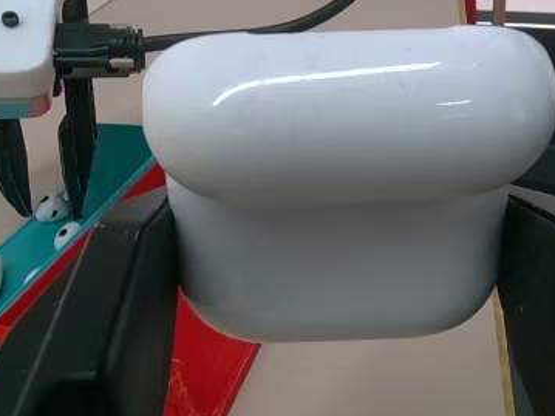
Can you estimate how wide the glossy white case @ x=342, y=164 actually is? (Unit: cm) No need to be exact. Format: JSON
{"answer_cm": 5}
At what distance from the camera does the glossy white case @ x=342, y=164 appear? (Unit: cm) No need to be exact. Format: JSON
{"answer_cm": 7}
